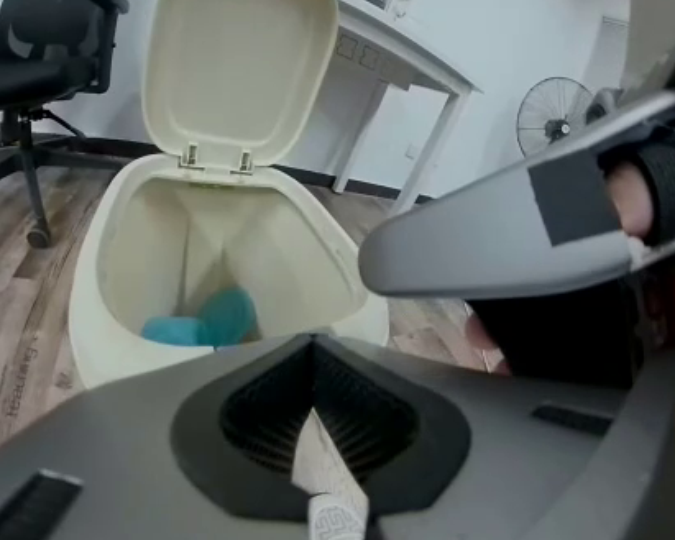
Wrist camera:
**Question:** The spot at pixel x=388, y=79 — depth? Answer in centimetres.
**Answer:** The spot at pixel x=388, y=79 lies at roughly 75.5 cm from the camera.

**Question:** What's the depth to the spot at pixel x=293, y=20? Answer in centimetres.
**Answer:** The distance from the camera to the spot at pixel x=293, y=20 is 17.6 cm.

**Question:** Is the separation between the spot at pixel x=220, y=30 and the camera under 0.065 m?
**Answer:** nope

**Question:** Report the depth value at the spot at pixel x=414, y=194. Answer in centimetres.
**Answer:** The distance from the camera to the spot at pixel x=414, y=194 is 95.7 cm.

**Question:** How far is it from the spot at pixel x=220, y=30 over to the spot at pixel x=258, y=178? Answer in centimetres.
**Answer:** A string stretched from the spot at pixel x=220, y=30 to the spot at pixel x=258, y=178 would measure 17.5 cm.

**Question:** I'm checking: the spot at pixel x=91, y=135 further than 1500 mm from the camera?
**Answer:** nope

